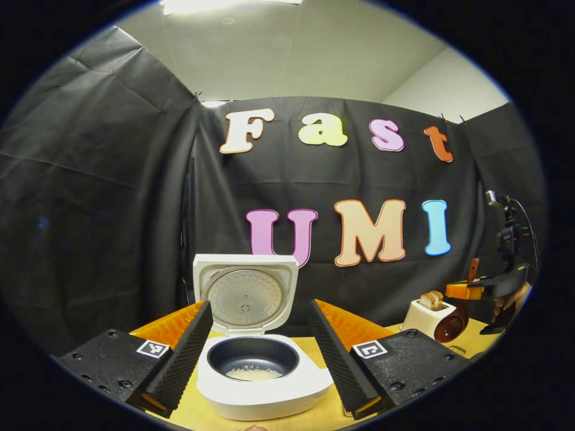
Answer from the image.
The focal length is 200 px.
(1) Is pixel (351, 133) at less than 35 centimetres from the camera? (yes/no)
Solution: no
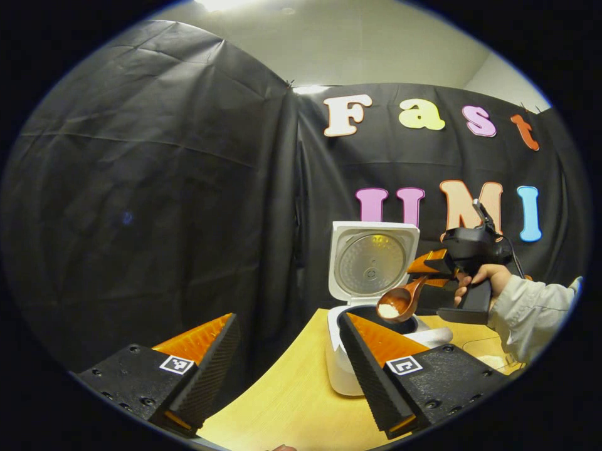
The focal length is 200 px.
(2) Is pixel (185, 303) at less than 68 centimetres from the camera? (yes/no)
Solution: yes
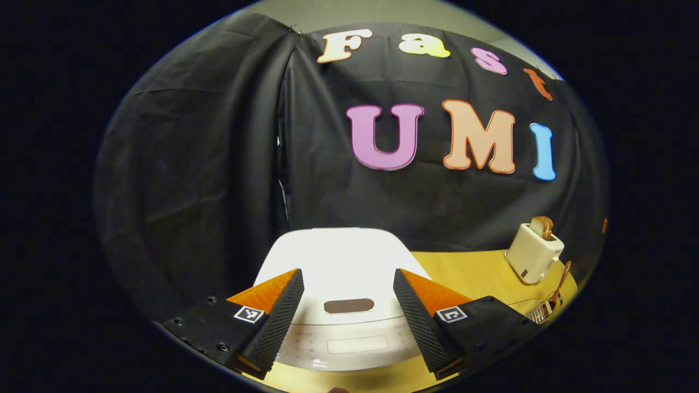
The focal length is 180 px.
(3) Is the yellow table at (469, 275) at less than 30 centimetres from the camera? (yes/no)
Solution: no
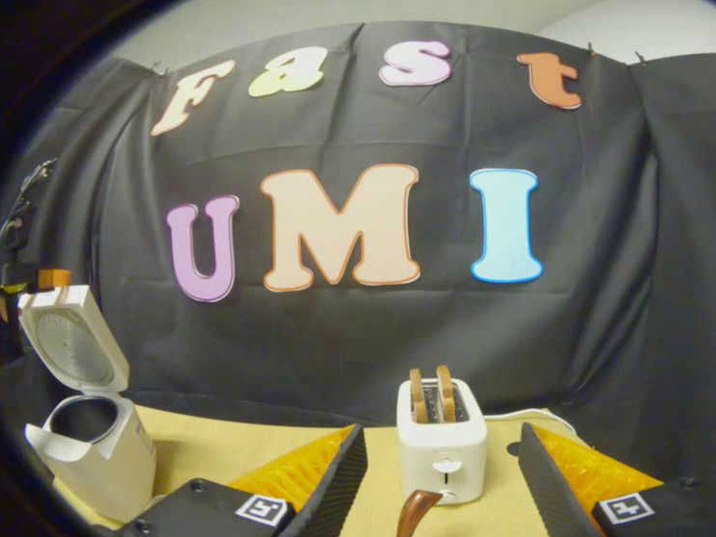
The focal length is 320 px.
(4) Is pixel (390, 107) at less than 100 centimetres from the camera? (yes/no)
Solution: yes
